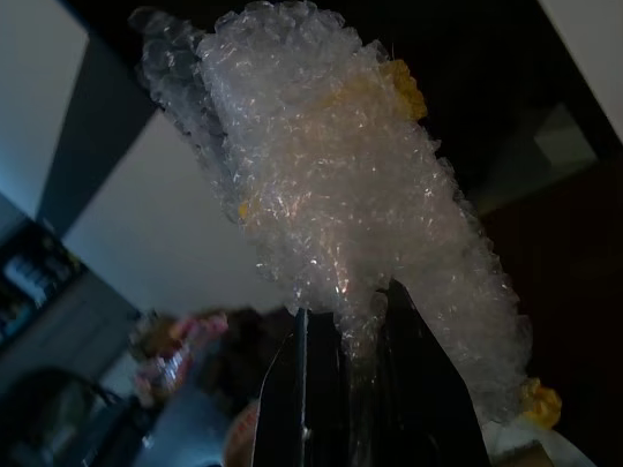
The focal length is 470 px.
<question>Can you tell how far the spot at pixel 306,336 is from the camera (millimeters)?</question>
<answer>85</answer>
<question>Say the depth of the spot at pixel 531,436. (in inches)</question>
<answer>8.1</answer>
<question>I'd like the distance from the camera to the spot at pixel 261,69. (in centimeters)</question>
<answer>11.5</answer>
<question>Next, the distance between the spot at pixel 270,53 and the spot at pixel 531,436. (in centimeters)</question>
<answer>19.2</answer>
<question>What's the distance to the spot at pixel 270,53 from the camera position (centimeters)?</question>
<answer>11.8</answer>
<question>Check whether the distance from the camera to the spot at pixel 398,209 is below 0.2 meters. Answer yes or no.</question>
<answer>yes</answer>
